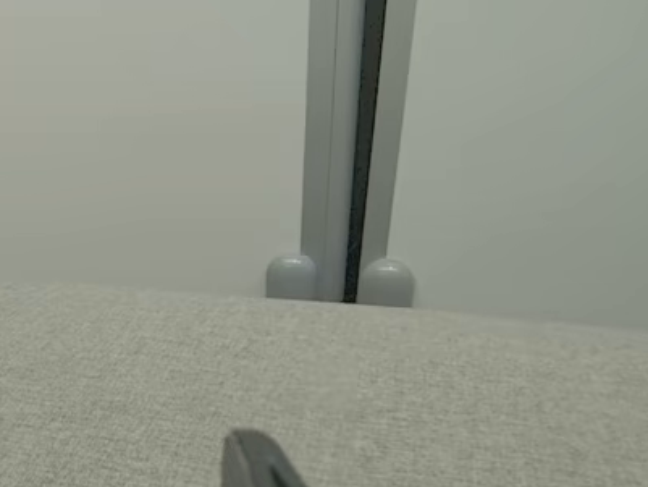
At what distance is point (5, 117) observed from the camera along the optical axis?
0.652m

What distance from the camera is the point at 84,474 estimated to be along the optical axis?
203mm

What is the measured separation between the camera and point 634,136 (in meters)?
0.614

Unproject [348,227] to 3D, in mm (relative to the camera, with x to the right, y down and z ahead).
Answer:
(15, -12, 676)

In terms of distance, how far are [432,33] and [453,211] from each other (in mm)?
125

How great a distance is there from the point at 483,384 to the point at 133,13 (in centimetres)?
44.5

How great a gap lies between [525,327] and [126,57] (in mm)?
412

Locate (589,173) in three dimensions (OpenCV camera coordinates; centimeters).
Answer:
(16.5, -4.2, 62.7)

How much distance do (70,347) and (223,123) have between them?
383mm

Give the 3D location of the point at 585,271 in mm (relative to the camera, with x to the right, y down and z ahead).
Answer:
(175, 23, 653)

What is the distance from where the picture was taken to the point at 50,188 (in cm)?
67.2

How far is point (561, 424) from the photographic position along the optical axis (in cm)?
25.0

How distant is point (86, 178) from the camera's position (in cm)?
66.5

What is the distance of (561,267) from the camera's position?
0.654 metres

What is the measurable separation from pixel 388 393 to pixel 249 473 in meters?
0.171

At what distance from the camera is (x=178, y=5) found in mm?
610

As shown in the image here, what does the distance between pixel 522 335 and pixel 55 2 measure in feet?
1.503

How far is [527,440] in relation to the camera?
0.241 meters
